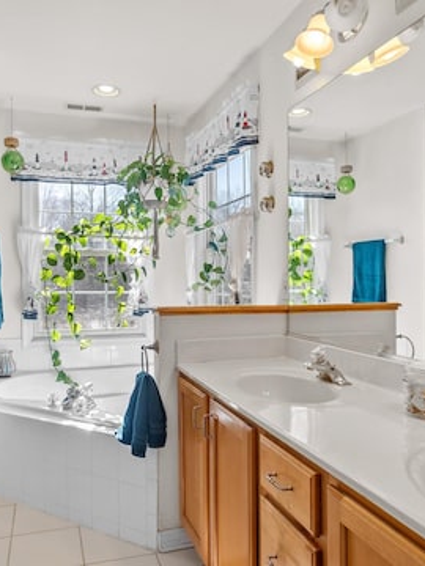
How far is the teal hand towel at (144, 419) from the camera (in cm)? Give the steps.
Opposite edges: (155, 381), (131, 454)
Actual size ≈ 34.3 cm
Size in the image = sqrt((155 - 131)^2 + (454 - 381)^2) = 77 px
Focal length ≈ 440 px
Depth = focal length * actual size / size in the image = 440 * 34.3 / 77 = 196.0 cm
